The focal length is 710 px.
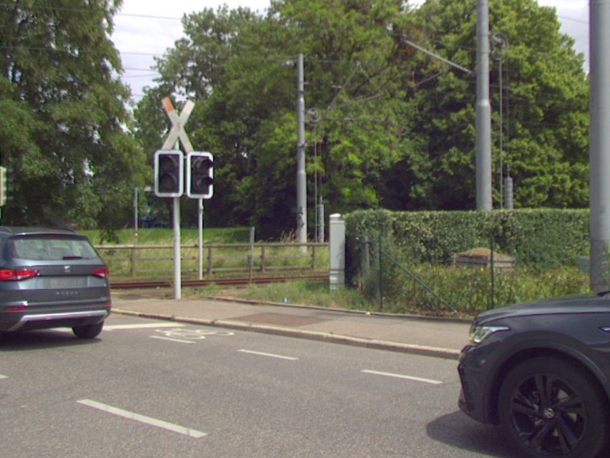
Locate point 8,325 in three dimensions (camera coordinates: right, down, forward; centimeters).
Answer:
(-362, 115, 869)

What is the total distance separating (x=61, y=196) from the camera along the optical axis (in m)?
30.2

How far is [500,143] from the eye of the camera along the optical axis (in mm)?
40278

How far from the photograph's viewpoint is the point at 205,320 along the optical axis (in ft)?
39.7

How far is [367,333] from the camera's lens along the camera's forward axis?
10293 millimetres

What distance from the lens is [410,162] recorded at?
42.2 m

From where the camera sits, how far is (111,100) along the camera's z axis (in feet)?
102

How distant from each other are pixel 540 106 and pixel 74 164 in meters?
27.7

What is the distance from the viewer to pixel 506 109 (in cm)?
4204

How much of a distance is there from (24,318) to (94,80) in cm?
2491

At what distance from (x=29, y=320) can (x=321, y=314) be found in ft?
17.9

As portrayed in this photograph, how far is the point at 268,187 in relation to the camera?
4478 cm

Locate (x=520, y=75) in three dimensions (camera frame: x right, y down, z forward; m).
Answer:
(12.18, -8.42, 40.42)

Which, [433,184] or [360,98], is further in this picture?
[433,184]

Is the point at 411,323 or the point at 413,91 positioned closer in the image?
the point at 411,323

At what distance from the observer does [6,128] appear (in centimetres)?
2727

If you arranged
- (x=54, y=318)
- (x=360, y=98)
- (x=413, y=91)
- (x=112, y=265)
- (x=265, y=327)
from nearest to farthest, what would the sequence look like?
1. (x=54, y=318)
2. (x=112, y=265)
3. (x=265, y=327)
4. (x=360, y=98)
5. (x=413, y=91)

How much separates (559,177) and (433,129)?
7.93 metres

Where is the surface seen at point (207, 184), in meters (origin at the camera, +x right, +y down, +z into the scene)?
(-2.15, -0.95, 15.73)

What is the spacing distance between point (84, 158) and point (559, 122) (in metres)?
26.3

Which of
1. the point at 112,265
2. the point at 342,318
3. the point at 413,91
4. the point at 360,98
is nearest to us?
the point at 112,265

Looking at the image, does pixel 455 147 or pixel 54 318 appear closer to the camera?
pixel 54 318

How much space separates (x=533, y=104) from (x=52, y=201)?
25.9 meters
